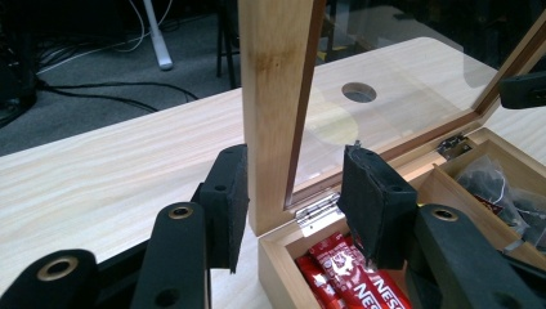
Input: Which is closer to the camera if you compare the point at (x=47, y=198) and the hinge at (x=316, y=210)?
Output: the hinge at (x=316, y=210)
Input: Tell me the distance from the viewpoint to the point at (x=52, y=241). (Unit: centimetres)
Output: 24.1 cm
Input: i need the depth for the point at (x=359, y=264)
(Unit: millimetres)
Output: 184 mm
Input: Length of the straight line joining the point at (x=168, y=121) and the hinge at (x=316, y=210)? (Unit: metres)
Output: 0.241 m
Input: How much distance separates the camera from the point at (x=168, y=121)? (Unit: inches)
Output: 13.7 in
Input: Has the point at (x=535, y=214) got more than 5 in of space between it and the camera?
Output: yep
